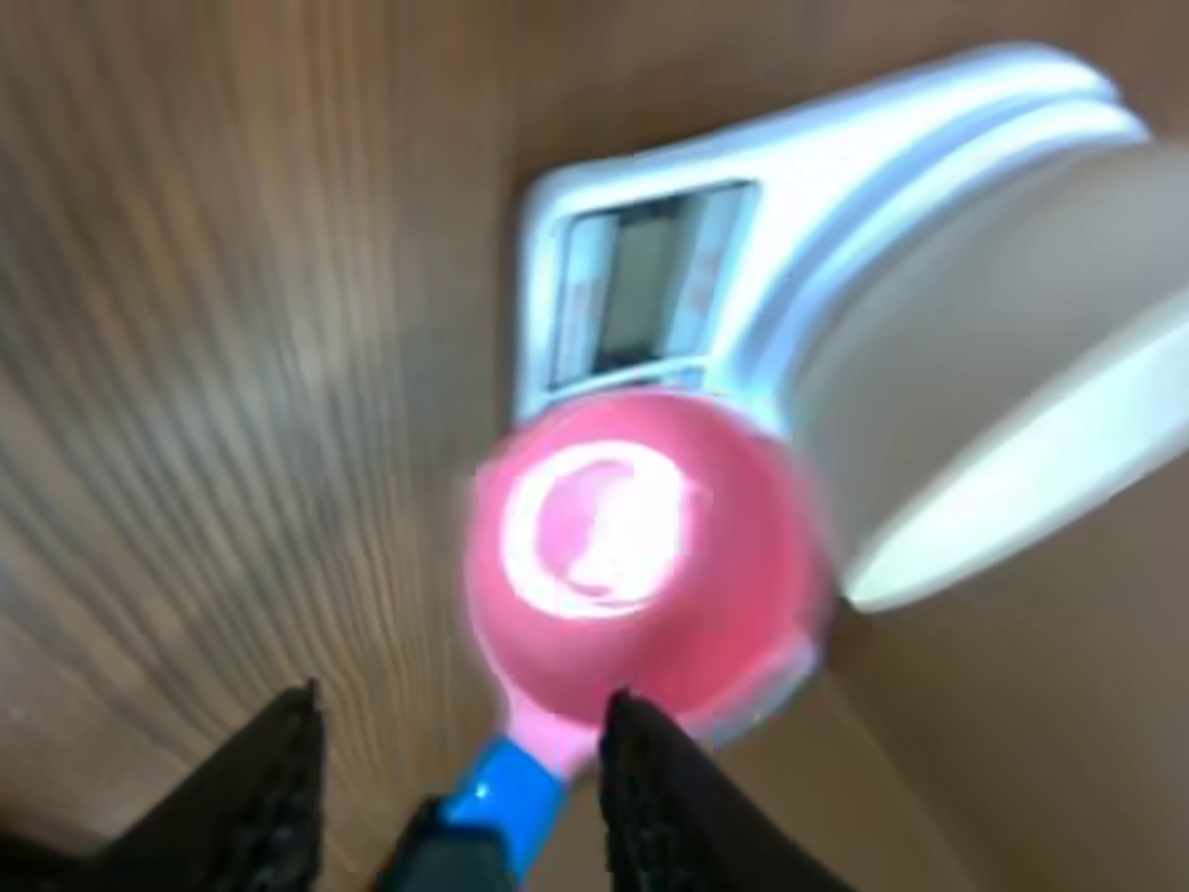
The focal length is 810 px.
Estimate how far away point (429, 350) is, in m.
0.24
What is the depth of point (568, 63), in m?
0.18
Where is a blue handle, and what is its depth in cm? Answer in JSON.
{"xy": [506, 801], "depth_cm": 16.1}
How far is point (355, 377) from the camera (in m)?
0.23
